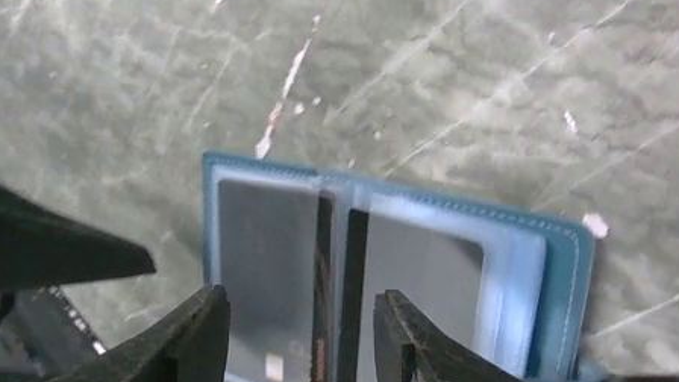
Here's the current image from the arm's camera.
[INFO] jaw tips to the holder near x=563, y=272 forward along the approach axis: 1.6 cm.
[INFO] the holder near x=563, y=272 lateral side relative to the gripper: Right.
